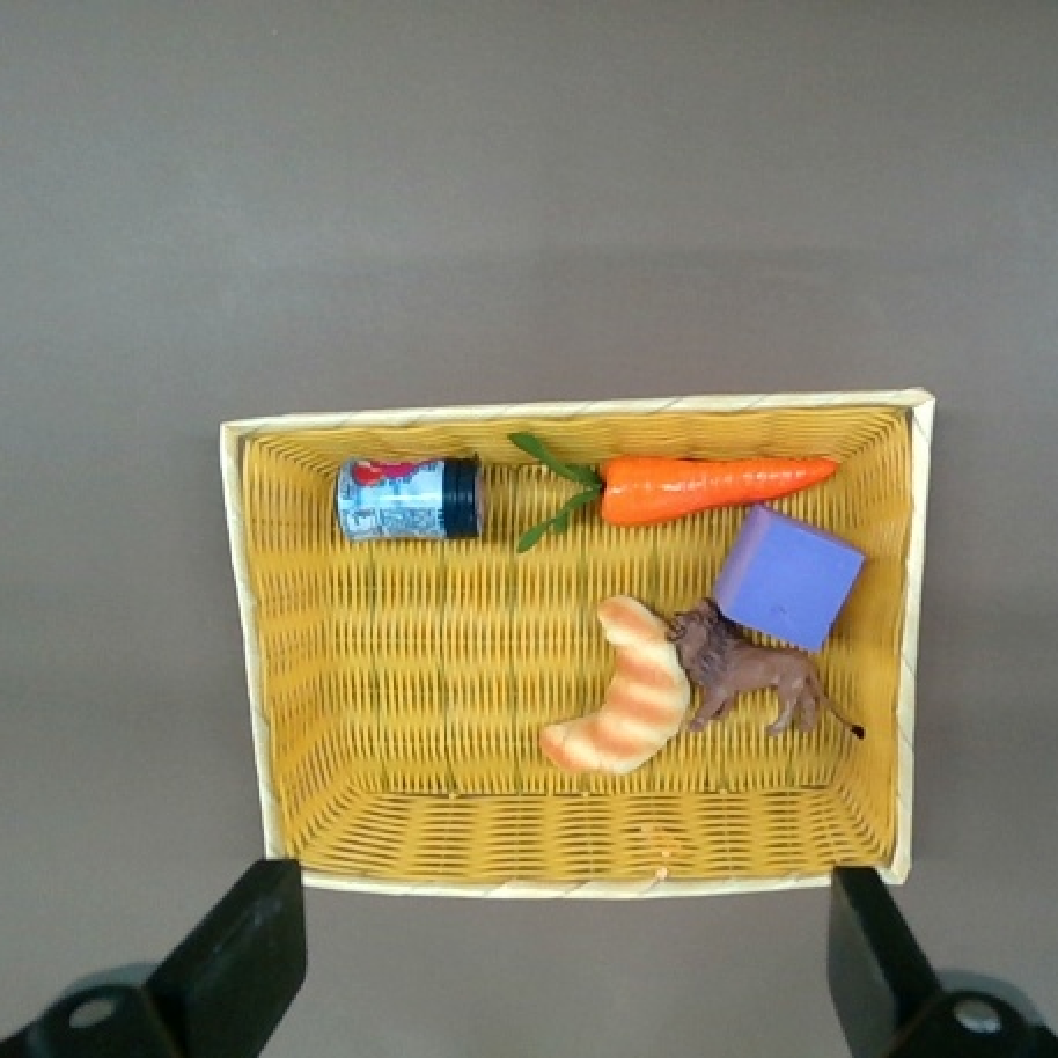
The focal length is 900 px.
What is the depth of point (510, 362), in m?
0.54
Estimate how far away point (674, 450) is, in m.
0.53
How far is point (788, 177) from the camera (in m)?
0.52
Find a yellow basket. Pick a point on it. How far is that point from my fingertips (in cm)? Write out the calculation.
Where the fingertips would meet: at (576, 885), depth: about 16.4 cm
Yellow basket: at (410, 660), depth: about 57.4 cm
Forward = object depth - fingertip depth = 57.4 - 16.4 = 41.0 cm
Right of the fingertips: about -13.3 cm
Down from the fingertips: about 0.5 cm
Total distance = sqrt(forward^2 + right^2 + down^2) = sqrt(41.0^2 + (-13.3)^2 + 0.5^2) = 43.1 cm
